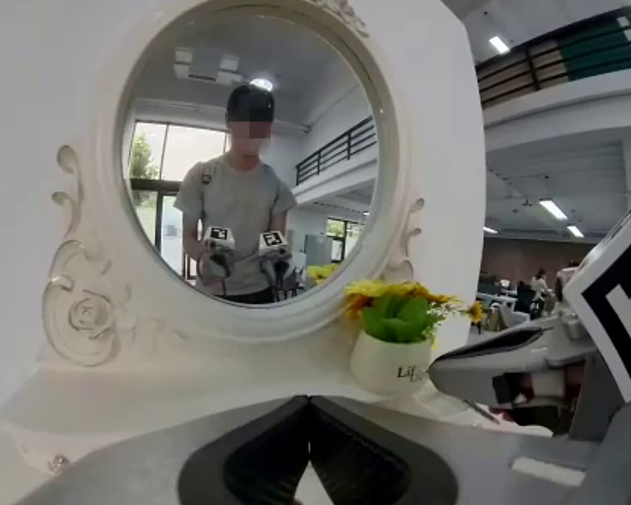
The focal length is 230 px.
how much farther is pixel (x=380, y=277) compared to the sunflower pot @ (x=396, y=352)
The distance from the camera to pixel (x=380, y=277) minus the distance to the sunflower pot @ (x=396, y=352) comes out to 13.1 cm.
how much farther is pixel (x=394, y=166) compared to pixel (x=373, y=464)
The distance from the camera to pixel (x=394, y=166) minus the distance to pixel (x=373, y=464) comes out to 37.7 cm.
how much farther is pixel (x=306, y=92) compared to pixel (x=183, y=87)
The distance from the camera to pixel (x=306, y=92) minus the distance to pixel (x=183, y=87) comes out to 9.0 cm.
